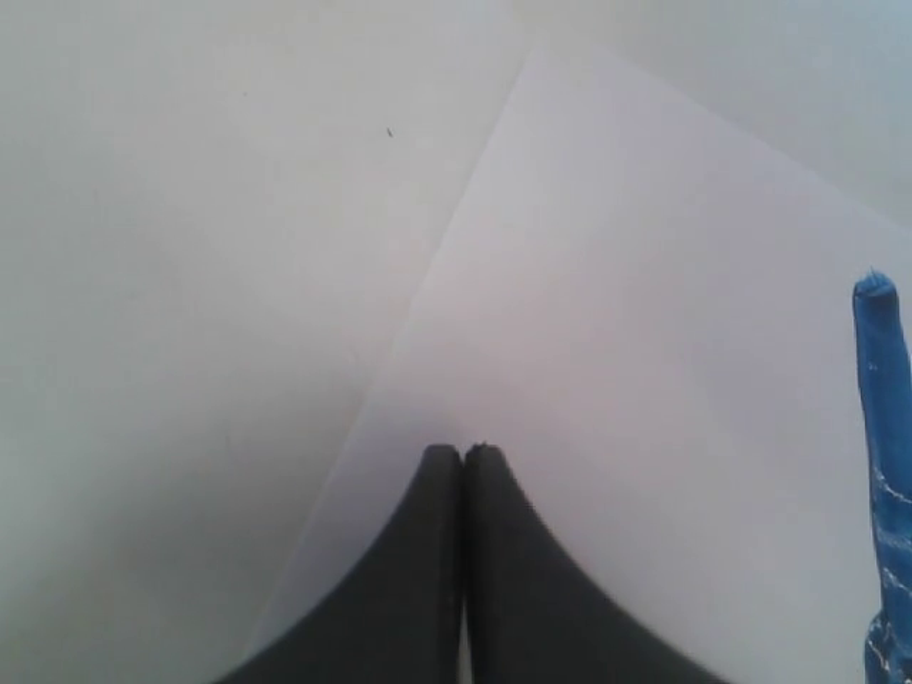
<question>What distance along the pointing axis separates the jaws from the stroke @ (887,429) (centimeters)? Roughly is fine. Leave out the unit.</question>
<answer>5</answer>
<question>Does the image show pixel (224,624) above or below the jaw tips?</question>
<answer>below</answer>
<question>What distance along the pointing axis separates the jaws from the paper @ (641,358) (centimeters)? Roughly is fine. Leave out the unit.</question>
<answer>5</answer>
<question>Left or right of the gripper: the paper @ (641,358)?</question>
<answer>right</answer>
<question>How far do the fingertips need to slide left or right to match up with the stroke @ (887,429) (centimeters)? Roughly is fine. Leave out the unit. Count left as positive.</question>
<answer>-11</answer>
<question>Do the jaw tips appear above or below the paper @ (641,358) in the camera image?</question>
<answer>below</answer>
